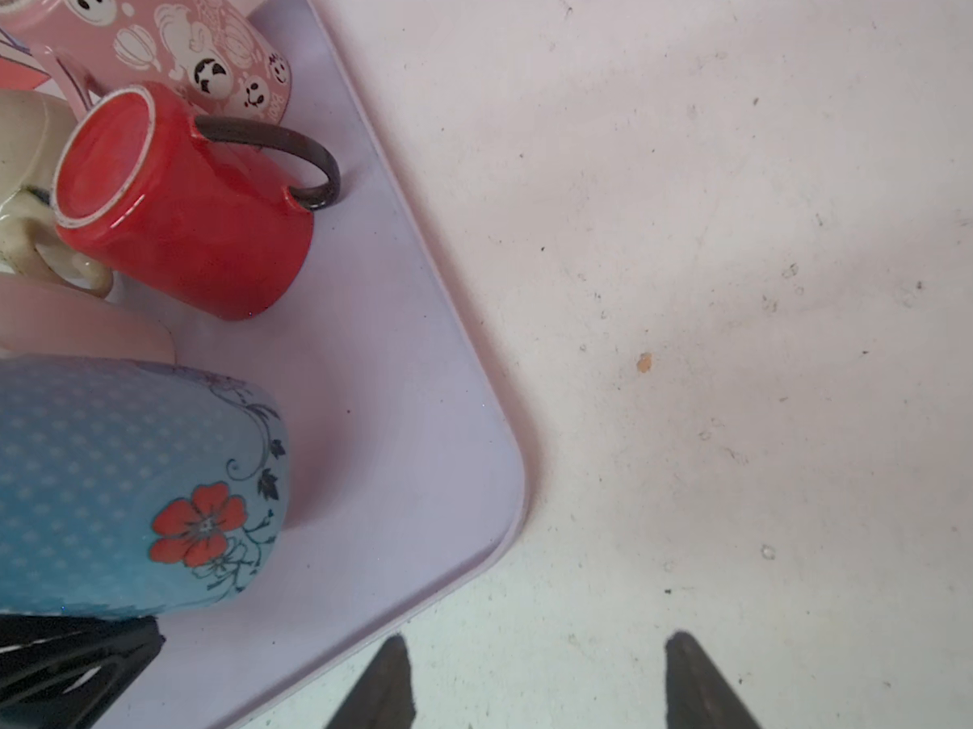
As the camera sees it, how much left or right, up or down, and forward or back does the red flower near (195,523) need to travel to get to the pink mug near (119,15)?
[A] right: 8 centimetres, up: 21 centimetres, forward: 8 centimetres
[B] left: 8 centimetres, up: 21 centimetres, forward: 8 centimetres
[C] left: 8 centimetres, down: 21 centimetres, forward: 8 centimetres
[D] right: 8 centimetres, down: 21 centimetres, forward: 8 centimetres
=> B
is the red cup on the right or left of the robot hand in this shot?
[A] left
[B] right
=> A
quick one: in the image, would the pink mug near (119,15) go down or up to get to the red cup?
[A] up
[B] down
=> B
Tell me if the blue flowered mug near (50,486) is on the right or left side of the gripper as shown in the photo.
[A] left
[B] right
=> A
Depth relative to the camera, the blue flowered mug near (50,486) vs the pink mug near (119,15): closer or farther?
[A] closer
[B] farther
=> A
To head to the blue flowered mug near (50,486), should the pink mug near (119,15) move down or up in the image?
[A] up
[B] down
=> B
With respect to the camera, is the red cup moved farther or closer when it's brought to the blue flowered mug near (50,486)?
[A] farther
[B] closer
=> B
